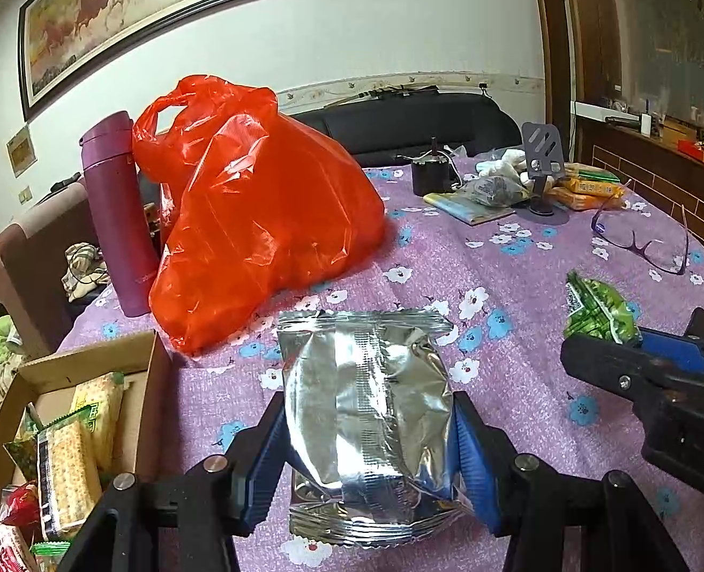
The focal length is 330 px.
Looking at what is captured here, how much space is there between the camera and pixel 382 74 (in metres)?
1.380

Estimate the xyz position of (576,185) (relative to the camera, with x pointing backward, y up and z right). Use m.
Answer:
(-0.374, 0.151, 0.314)

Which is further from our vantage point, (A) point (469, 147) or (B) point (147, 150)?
(A) point (469, 147)

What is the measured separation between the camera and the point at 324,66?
1341 mm

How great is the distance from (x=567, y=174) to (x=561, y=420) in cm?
39.3

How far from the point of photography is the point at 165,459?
0.171 meters

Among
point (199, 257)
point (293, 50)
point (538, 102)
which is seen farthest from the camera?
point (538, 102)

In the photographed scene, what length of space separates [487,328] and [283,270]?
0.572 feet

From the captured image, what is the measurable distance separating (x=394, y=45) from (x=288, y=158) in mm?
1507

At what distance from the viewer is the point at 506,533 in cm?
5.6

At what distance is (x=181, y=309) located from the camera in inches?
9.67

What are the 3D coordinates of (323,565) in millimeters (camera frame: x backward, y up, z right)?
(-116, -133, -16)

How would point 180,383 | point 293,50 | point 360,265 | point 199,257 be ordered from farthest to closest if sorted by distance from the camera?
point 293,50, point 360,265, point 199,257, point 180,383

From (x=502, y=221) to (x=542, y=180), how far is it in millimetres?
95

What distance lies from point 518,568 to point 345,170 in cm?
32.2

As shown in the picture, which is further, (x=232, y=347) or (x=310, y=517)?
(x=232, y=347)

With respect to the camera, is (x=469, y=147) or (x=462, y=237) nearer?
(x=462, y=237)

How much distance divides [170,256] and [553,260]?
353mm

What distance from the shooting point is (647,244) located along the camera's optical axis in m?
0.281

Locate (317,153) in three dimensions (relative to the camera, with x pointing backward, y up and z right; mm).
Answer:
(-291, 125, -33)

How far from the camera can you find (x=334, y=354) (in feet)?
0.380

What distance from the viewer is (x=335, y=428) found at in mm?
97

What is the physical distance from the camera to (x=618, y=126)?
2.612ft
